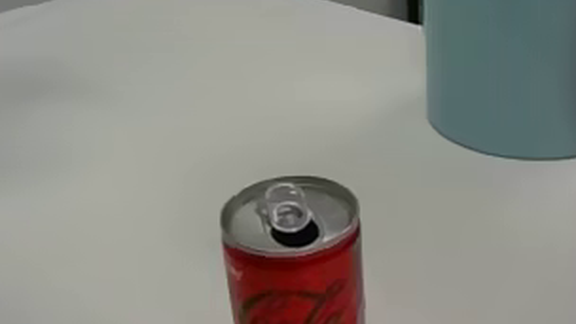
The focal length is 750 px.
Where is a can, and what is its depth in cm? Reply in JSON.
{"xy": [298, 311], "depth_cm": 26.4}
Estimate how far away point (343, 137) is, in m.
0.55
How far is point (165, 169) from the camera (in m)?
0.52
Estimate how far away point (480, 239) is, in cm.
42.4
